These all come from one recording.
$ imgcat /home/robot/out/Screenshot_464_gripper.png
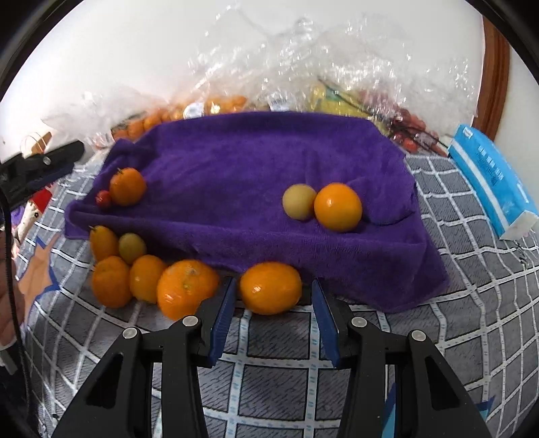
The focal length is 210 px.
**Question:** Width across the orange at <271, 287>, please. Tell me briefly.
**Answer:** Somewhere near 3.5 centimeters.

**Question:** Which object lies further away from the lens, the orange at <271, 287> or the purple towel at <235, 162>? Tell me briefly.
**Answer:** The purple towel sits farther back.

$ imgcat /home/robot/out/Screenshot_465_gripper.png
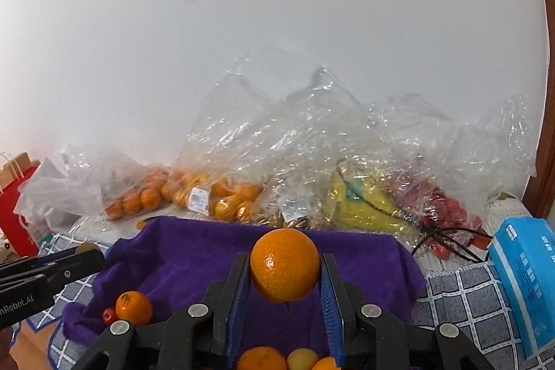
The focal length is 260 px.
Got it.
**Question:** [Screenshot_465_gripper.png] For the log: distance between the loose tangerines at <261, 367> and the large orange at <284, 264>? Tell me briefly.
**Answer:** Around 13.4 centimeters, point to point.

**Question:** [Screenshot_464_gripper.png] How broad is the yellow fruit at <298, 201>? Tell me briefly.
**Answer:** About 2.4 centimeters.

